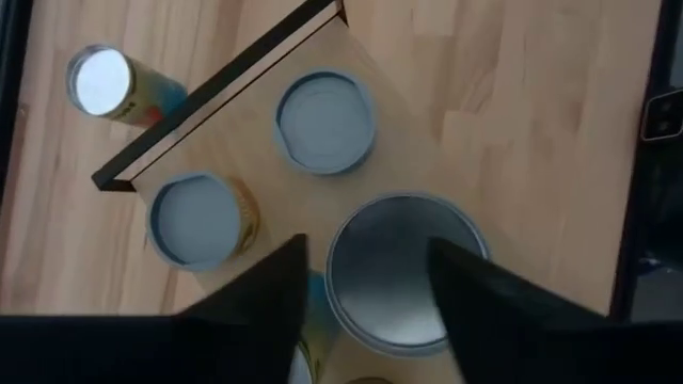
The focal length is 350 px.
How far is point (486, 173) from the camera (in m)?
0.372
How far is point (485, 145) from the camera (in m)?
0.372
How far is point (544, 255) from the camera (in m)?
0.364
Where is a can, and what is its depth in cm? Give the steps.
Pixel: (120, 91)
Edge pixels: (107, 117), (137, 61)
Size in the image = sqrt((137 - 107)^2 + (117 - 61)^2) = 64 px
True size ≈ 6.1 cm
Distance = focal length * true size / size in the image = 350 * 6.1 / 64 = 33.4 cm
